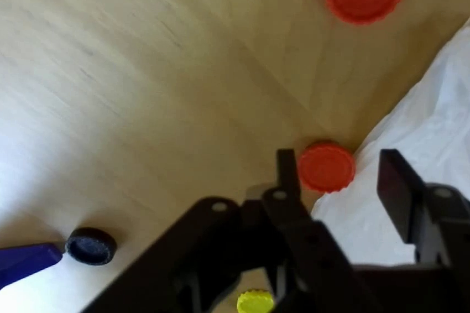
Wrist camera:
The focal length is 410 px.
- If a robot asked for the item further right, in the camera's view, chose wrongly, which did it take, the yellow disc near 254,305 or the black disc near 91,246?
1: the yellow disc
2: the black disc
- 2
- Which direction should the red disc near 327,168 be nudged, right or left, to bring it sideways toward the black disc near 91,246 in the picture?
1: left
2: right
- 1
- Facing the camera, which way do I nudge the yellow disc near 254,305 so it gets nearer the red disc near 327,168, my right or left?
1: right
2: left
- 2
